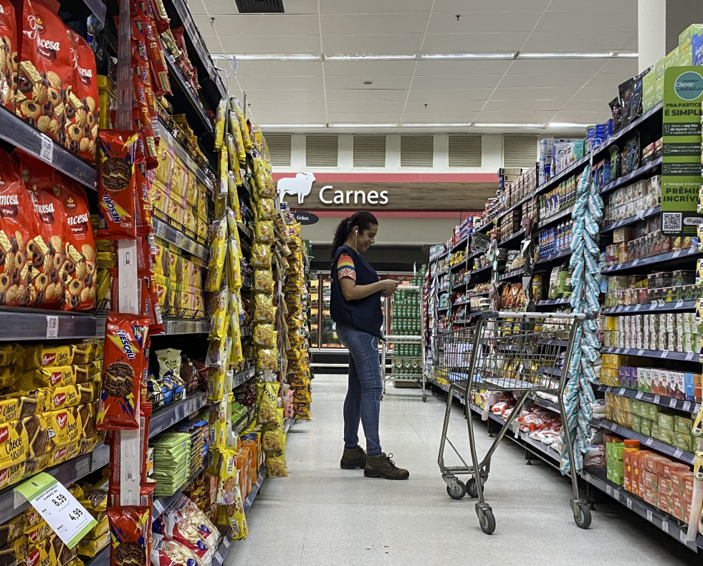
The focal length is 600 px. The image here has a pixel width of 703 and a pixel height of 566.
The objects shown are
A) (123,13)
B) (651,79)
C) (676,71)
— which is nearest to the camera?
(123,13)

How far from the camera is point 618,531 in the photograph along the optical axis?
118 inches

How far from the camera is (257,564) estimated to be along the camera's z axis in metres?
2.47

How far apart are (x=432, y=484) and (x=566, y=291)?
159cm

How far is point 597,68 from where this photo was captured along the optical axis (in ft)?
29.6

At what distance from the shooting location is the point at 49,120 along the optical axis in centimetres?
116

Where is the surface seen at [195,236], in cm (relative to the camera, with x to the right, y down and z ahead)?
(-60, -18, 231)

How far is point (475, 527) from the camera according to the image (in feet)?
9.92

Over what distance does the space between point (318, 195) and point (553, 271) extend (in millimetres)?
7619

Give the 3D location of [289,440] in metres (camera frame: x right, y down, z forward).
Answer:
(-0.55, 1.40, 5.33)

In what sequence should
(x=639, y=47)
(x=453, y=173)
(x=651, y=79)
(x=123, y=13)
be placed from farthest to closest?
(x=453, y=173), (x=639, y=47), (x=651, y=79), (x=123, y=13)

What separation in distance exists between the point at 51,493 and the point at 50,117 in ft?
2.37

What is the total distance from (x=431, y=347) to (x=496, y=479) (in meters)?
5.83

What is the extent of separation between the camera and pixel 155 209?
1786mm

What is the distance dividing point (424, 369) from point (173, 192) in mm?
7415

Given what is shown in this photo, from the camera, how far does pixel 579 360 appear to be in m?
3.48

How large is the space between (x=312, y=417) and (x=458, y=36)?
5.36 metres

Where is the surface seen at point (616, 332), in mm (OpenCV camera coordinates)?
(1458, 274, 3299)

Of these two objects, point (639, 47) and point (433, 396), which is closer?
point (639, 47)

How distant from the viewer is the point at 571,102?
10375 mm

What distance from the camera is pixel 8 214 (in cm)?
106

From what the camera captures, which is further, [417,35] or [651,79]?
[417,35]

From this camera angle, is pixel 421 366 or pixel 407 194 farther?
pixel 407 194
